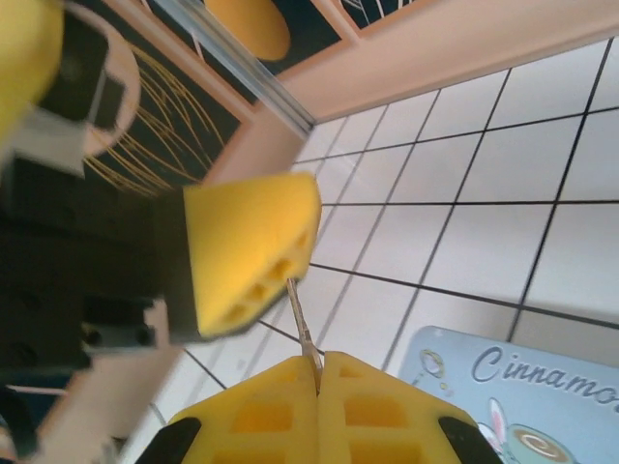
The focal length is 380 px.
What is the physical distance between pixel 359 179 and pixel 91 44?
17.65 inches

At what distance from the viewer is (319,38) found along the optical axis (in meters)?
0.625

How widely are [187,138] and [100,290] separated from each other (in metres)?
0.648

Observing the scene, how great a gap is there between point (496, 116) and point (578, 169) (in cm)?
13.2

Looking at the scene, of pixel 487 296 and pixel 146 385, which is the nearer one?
pixel 487 296

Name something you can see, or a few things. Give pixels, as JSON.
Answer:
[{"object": "key", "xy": [304, 324]}]

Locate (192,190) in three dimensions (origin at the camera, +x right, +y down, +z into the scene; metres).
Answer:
(-0.044, -0.017, 0.145)

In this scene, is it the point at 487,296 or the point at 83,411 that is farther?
the point at 83,411

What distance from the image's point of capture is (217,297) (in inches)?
5.01

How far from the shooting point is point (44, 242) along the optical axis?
0.119 m

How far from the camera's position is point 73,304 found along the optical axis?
11.8cm

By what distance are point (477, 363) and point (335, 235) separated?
321 mm

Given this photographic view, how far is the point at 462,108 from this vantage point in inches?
19.00

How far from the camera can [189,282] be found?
0.445 feet

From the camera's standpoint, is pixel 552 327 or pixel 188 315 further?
pixel 552 327

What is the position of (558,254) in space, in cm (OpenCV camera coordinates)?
(19.9, 1.5, 30.2)

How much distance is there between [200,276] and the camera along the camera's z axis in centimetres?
13.3

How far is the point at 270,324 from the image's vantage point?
52.3 cm
